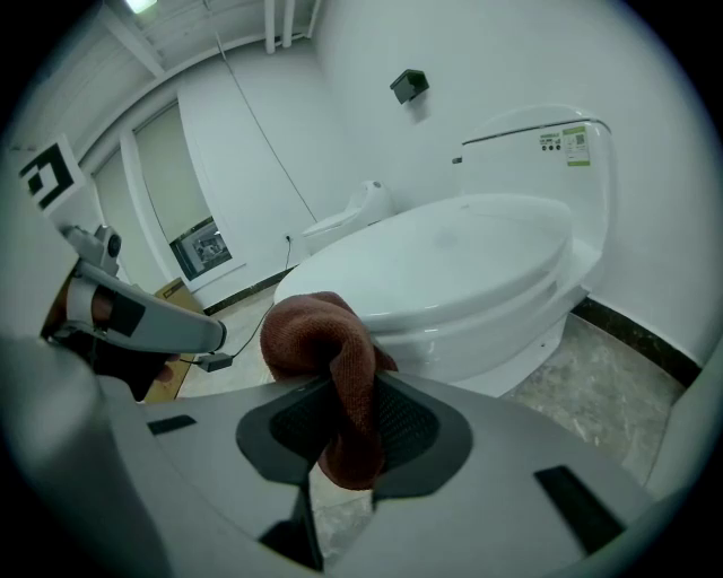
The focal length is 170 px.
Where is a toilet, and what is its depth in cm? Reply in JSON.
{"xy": [369, 206], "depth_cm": 99.0}
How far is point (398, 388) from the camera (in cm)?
7.3
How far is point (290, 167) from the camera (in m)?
1.462
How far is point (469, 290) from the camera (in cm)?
10.5
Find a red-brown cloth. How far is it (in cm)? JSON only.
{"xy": [310, 334], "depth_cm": 9.6}
